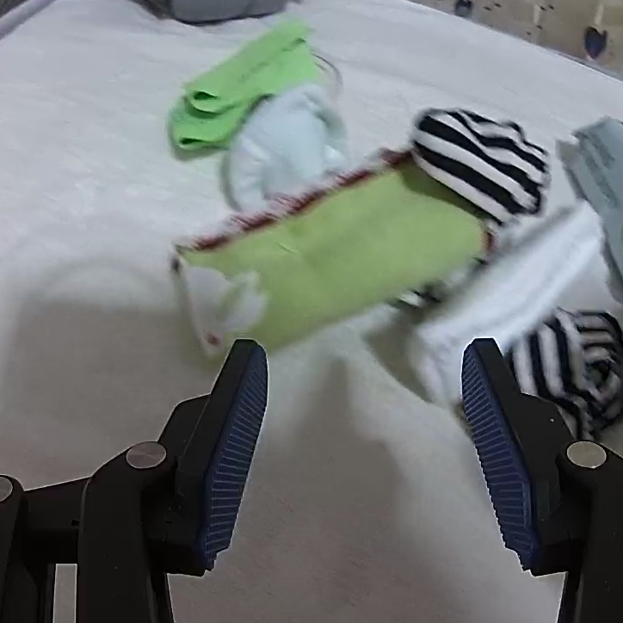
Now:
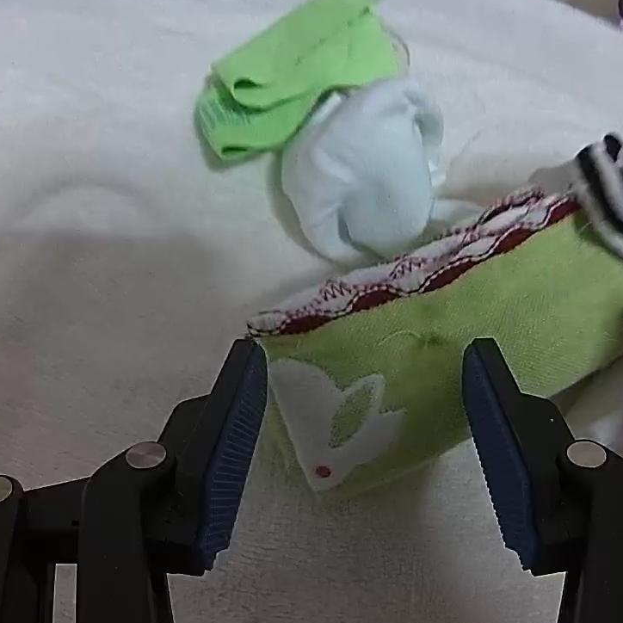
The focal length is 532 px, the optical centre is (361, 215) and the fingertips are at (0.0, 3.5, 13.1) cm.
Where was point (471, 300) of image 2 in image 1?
[325, 223]
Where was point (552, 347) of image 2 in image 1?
[389, 259]
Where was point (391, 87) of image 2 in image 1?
[295, 89]
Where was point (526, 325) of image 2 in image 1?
[366, 243]
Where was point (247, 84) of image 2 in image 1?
[204, 96]
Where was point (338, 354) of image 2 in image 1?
[232, 261]
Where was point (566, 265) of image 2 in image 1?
[401, 199]
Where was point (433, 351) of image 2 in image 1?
[298, 259]
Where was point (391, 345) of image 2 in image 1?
[268, 255]
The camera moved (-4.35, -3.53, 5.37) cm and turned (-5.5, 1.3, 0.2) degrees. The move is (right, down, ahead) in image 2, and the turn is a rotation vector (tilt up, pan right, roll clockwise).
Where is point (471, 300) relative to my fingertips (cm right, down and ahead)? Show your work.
Same point in image 1: (325, 223)
Lens distortion: small
With the camera's turn undone = (325, 223) rotated by (5.5, -1.3, -0.2) degrees = (313, 172)
Shift in x = 313 − 471 = -158 px
Pixels from centre = 313 − 361 = -48 px
Depth = (focal length × move right − pixels from centre × move ahead) ÷ shift = (532 × (-4.35) − (-48) × 5.37) ÷ (-158) = (-2314.2 − (-257.76)) ÷ (-158) = -2056.44 ÷ (-158) = 13.0 cm
Right of the camera = (x − centre x) × depth ÷ focal length = (471 − 361) × 13.0 ÷ 532 = 2.7 cm
Down from the camera = (y − centre y) × depth ÷ focal length = (300 − 215) × 13.0 ÷ 532 = 2.1 cm
From the fingertips = (right, down, depth) − fingertips = (2.7, 2.1, 13.0) − (0.0, 3.5, 13.1) = (2.7, -1.4, -0.1) cm
Between the fingers? maybe
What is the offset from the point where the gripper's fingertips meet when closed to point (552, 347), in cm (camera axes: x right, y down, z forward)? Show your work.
Same point in image 1: (389, 259)
Lens distortion: too large to triangulate
Depth ≈ 12.5 cm
Right of the camera ≈ 4.8 cm
Down from the camera ≈ 3.3 cm
From the fingertips = (right, down, depth) − fingertips = (4.8, 3.3, 12.5) − (0.0, 3.5, 13.1) = (4.8, -0.2, -0.6) cm
Between the fingers? maybe
